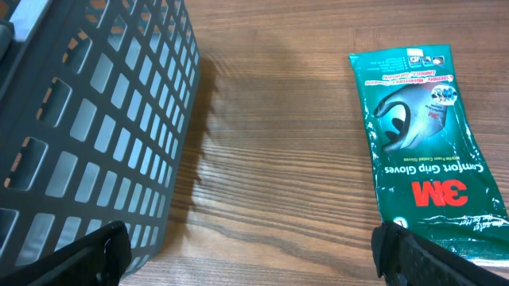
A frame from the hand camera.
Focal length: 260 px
Input: Would you say the end effector should go up or down, in its camera view, to point directly at the grey basket located at [99, 75]?
Output: Up.
Input: From the camera, how far is the green packet located at [439, 197] in inches?
Output: About 11.8 inches.
Input: Sideways distance, fingertips to the green packet located at [439, 197] in inches?
Output: Right by 8.5 inches.
Input: Along the approach direction, how far must the gripper still advance to reach the grey basket located at [99, 75] in inches?
Output: About 4.3 inches.
